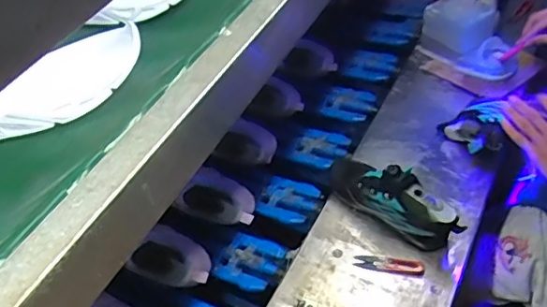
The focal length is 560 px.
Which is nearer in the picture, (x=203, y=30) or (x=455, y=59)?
(x=203, y=30)

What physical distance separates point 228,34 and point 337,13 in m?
0.723

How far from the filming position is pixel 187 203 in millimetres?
916

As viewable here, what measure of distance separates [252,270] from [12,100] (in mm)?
466

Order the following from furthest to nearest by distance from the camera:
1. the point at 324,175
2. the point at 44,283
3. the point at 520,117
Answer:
1. the point at 324,175
2. the point at 520,117
3. the point at 44,283

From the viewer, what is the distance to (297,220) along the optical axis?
37.20 inches

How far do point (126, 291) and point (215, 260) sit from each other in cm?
14.6

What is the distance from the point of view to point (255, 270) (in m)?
0.871

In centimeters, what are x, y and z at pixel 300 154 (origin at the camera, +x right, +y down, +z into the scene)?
(5.0, 0.3, 103.8)

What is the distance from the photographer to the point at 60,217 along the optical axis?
455mm

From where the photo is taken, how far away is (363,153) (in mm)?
988

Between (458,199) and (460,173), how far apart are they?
6.4 centimetres

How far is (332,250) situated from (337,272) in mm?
39

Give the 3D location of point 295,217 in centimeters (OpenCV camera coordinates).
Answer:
(3.7, 10.9, 94.5)

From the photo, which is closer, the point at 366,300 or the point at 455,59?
the point at 366,300

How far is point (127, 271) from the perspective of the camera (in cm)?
86.1

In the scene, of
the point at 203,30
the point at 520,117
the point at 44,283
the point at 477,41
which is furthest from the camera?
the point at 477,41

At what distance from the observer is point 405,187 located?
808 millimetres

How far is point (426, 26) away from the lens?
113.5cm

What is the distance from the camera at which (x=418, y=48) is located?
1172mm

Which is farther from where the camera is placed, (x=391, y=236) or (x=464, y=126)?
(x=464, y=126)

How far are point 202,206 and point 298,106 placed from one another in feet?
0.953

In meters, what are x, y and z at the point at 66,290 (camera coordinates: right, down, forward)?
(-0.166, 0.110, 0.447)
